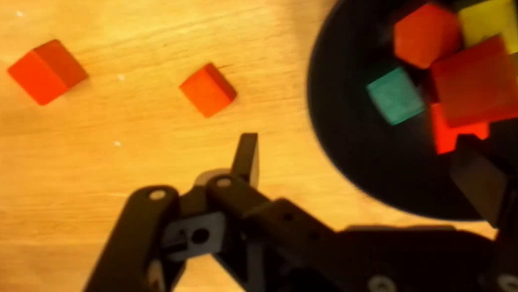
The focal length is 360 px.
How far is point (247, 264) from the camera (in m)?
0.099
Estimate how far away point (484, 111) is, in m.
0.189
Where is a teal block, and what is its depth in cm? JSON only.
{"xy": [395, 95], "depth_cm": 22.5}
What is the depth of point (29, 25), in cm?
29.0
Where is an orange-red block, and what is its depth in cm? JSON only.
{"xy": [426, 35], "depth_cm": 21.1}
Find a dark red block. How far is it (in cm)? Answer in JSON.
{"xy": [477, 82], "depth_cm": 19.1}
